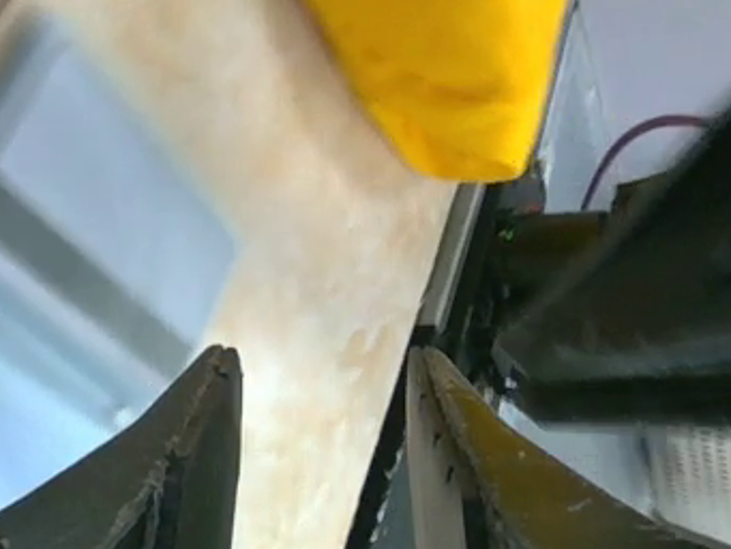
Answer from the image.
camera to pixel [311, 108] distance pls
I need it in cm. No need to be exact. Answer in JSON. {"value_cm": 36}
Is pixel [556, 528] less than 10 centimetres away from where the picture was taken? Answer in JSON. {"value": true}
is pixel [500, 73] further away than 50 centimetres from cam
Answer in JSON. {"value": false}
